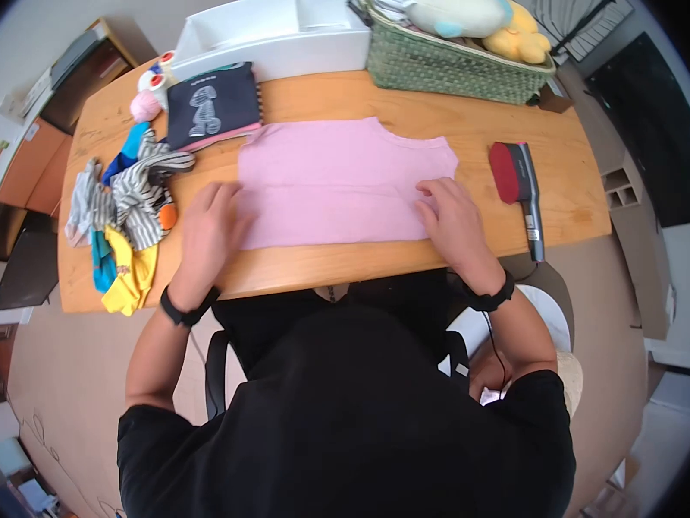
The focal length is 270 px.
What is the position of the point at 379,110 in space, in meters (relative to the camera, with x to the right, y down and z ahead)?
(0.070, -0.286, 0.452)

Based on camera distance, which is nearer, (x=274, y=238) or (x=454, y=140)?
(x=274, y=238)

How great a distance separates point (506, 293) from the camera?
0.330 meters

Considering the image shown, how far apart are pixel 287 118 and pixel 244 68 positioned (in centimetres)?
13.0

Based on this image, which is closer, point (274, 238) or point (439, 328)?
point (274, 238)

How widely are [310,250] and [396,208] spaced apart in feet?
0.519

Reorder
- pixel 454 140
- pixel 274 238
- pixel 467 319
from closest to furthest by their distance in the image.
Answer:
pixel 274 238 < pixel 454 140 < pixel 467 319

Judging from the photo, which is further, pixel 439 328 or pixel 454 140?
pixel 439 328

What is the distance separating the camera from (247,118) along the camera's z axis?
1.250 feet

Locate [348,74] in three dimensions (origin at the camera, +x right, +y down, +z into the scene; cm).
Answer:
(1.3, -37.2, 44.3)

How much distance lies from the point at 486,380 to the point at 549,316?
44.8 centimetres

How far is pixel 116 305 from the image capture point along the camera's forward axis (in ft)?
1.175

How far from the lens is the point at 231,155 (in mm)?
427

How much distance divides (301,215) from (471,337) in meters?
0.710

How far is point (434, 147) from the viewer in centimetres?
43.4

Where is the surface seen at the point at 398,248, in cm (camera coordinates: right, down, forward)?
(9.0, -1.8, 44.1)

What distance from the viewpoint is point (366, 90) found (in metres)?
0.447

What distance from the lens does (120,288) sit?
0.362 metres

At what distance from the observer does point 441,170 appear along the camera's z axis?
439 mm

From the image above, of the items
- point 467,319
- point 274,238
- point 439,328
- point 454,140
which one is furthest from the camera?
point 467,319

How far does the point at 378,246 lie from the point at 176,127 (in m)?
0.412

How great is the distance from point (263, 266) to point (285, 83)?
0.360 m

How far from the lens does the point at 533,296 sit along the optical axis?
0.876 m
